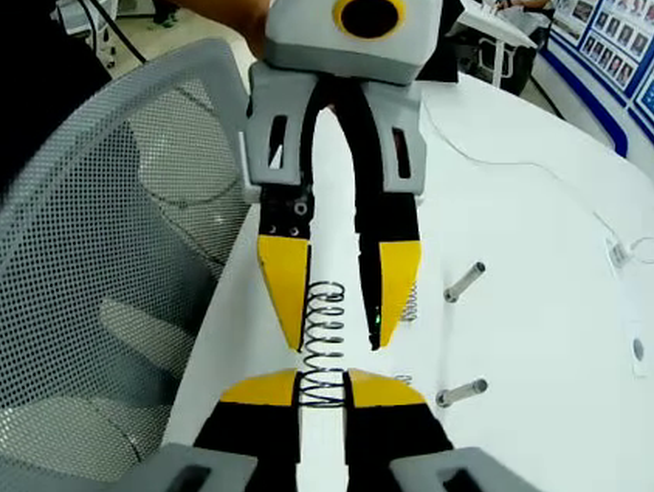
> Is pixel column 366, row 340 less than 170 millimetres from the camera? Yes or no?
No
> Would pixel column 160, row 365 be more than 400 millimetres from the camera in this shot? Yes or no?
No
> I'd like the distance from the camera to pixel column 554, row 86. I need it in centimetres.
285.0 centimetres
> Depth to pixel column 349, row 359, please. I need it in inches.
10.4 inches
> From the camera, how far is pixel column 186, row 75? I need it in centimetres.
25.3 centimetres
